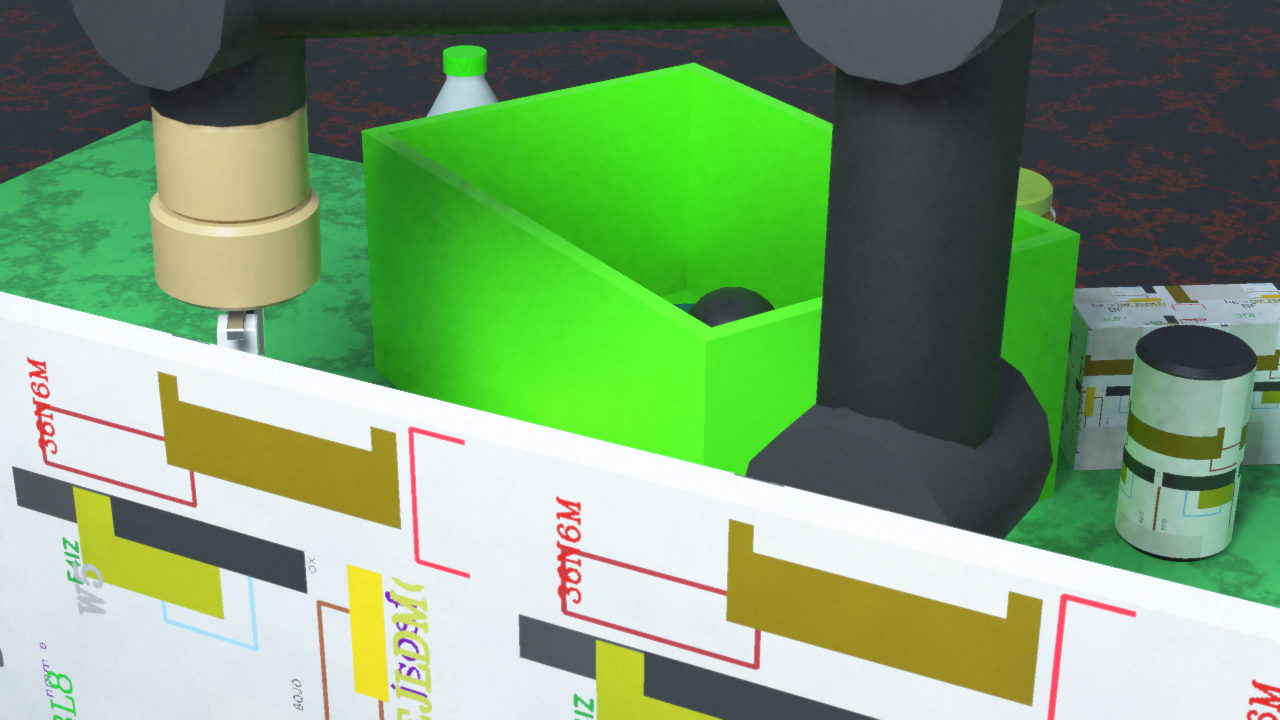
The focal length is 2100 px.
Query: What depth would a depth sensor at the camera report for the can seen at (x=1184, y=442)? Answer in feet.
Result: 3.8
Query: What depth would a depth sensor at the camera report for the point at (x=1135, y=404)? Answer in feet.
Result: 3.9
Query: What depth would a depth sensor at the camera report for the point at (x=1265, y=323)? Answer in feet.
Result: 4.1
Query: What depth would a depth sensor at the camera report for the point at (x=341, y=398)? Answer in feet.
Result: 2.7
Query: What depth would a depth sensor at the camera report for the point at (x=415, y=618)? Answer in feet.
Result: 2.8
